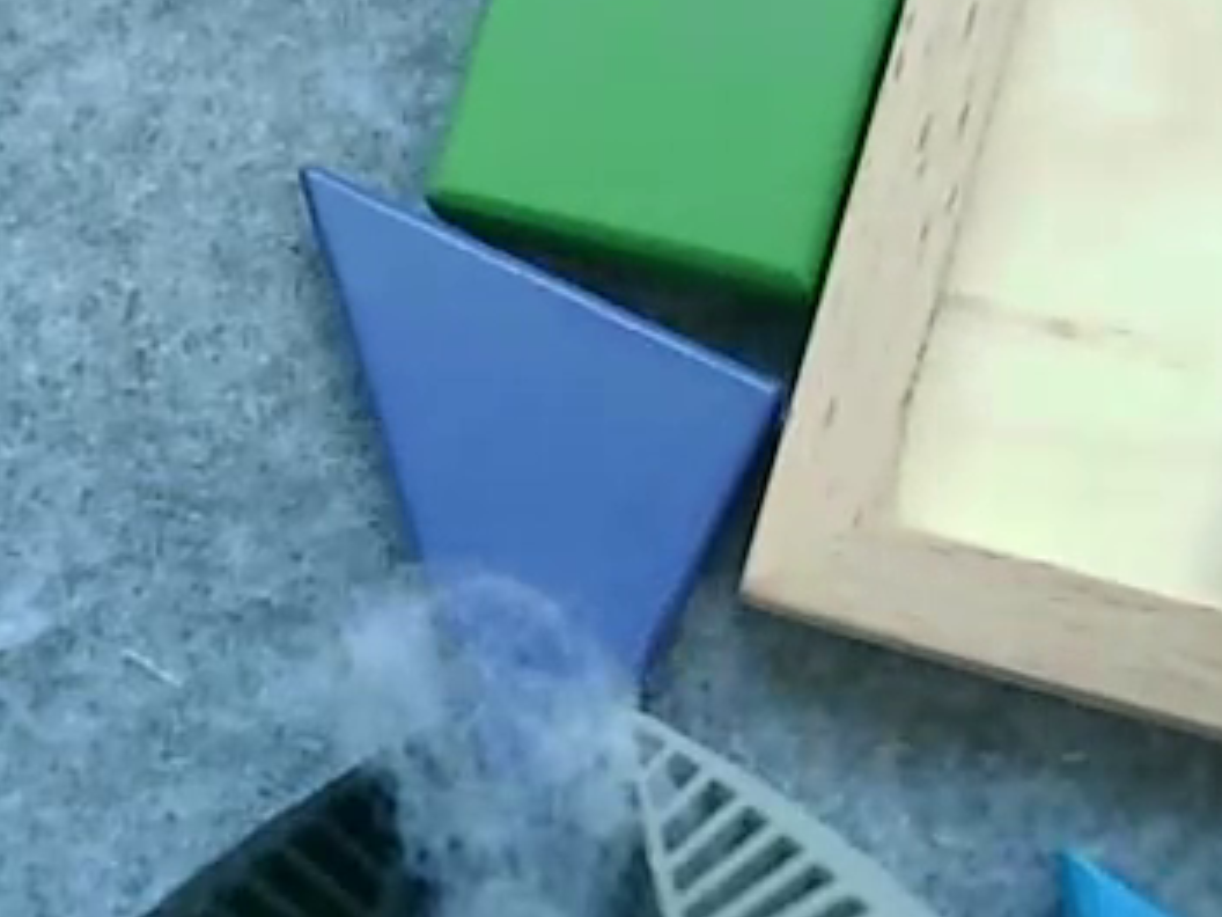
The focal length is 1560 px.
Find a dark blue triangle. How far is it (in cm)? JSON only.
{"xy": [550, 408], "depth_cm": 13.1}
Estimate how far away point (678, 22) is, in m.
0.133
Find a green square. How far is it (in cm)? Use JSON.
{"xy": [678, 53], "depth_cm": 13.3}
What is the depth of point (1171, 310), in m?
0.132
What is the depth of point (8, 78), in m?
0.149
